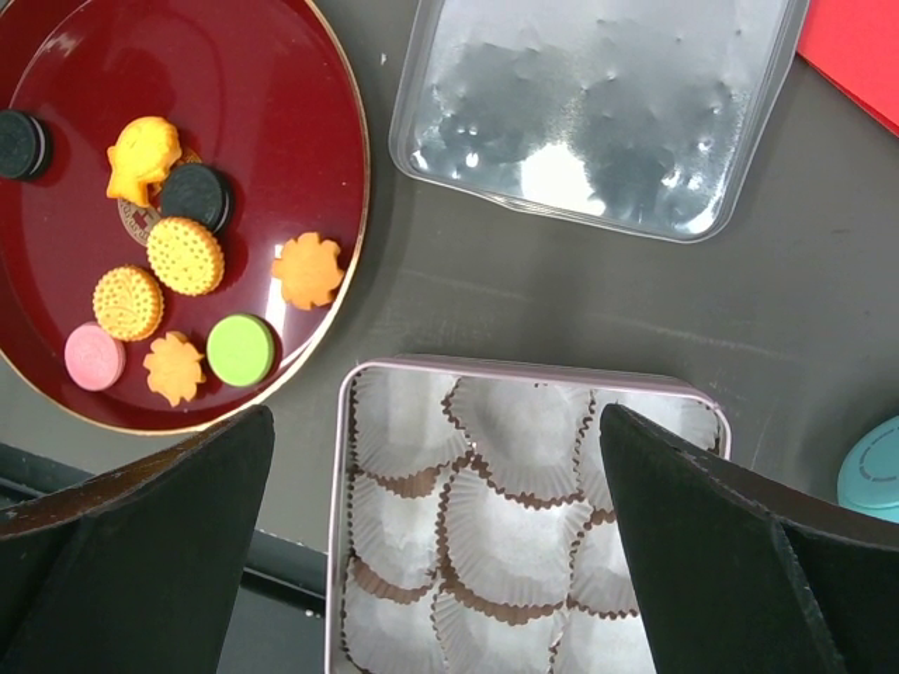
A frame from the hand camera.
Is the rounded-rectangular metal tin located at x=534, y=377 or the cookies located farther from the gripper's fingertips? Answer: The cookies.
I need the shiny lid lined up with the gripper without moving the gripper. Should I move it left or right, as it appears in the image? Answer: Left.
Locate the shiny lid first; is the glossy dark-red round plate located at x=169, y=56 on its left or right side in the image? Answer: Left.
